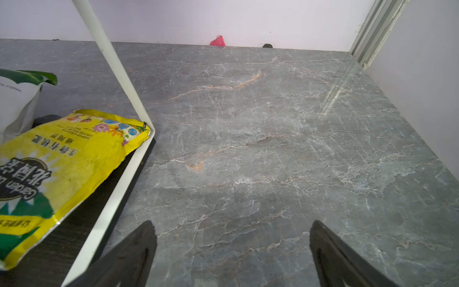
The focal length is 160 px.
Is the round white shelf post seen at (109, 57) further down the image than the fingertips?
no
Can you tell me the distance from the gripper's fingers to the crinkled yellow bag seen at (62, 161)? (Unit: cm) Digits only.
16.3
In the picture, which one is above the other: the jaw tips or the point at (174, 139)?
the point at (174, 139)
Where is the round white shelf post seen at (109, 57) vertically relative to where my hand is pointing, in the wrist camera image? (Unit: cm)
8.5 up
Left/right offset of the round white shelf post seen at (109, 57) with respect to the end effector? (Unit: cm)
10.3 left
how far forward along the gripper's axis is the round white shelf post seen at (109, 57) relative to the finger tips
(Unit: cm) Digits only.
8.6
